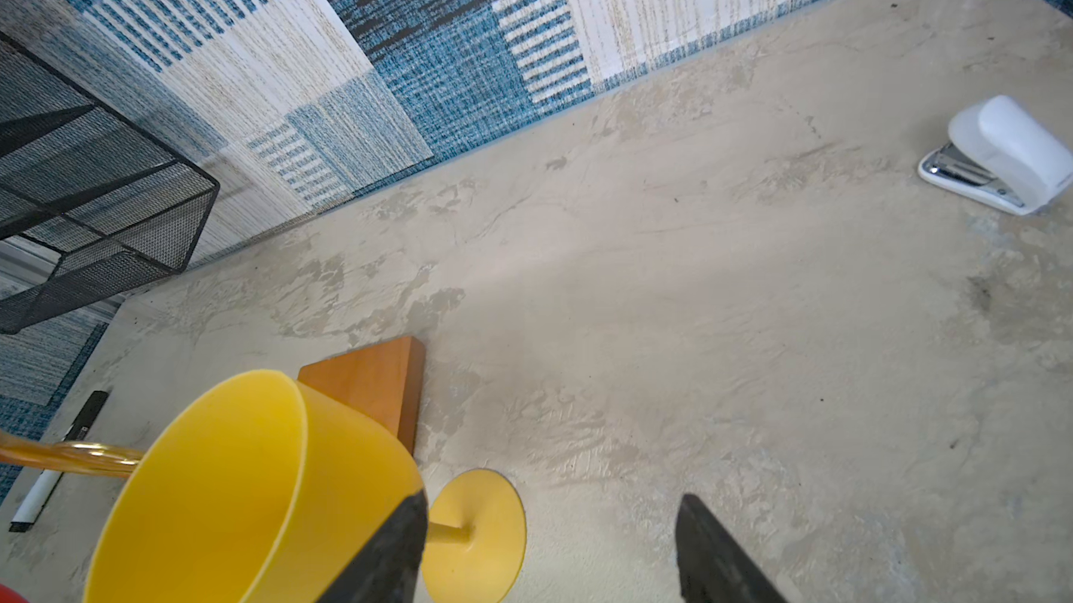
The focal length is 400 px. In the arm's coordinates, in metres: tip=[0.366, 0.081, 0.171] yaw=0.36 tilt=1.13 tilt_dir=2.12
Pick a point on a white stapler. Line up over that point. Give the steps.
White stapler: pixel (1005, 162)
Where the gripper would land: (658, 569)
Error right in the picture ≈ 0.217 m
Error up in the picture ≈ 0.163 m
Picture right, in the arm's axes = (cos(yaw), sin(yaw)) = (cos(0.36), sin(0.36)) = (0.936, 0.352)
Picture up, in the arm's axes = (-sin(yaw), cos(yaw)) = (-0.352, 0.936)
Move = error right × picture right + error up × picture up = 0.217 × (0.936, 0.352) + 0.163 × (-0.352, 0.936) = (0.146, 0.229) m
Goal = tip + move = (0.366, 0.081) + (0.146, 0.229) = (0.512, 0.310) m
Length of the move = √(0.146² + 0.229²) = 0.272 m
Lined up before the move (within 0.02 m)? 0.272 ≥ 0.02, so no
